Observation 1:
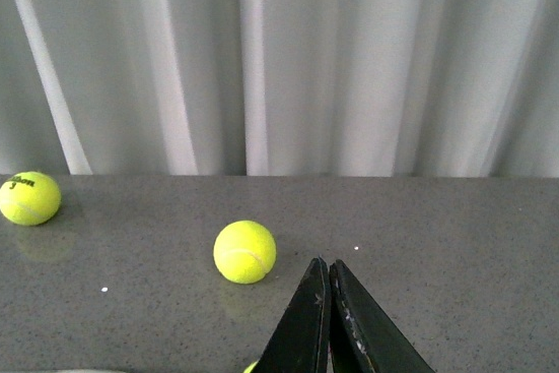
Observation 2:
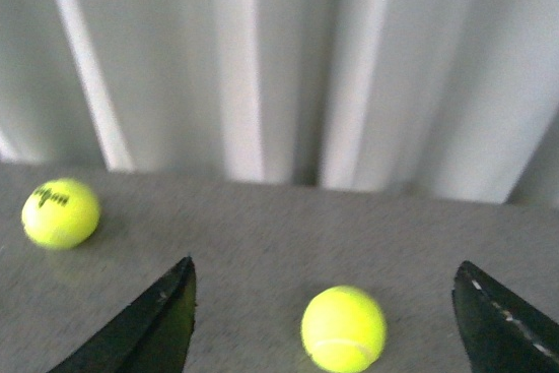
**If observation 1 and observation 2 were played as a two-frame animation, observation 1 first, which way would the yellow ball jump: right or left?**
right

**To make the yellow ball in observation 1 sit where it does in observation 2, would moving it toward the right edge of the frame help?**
yes

